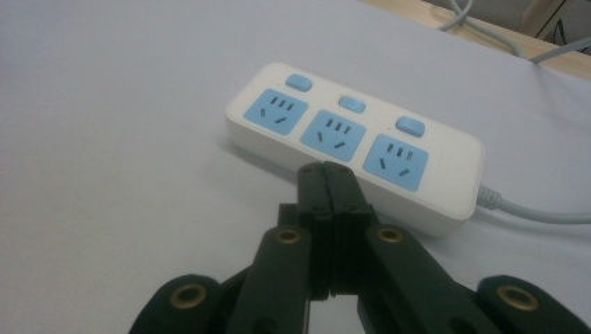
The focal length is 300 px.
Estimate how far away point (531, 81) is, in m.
0.291
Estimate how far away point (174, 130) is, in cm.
22.7
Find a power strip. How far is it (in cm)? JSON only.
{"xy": [304, 121], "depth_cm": 20.0}
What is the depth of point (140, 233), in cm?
18.1
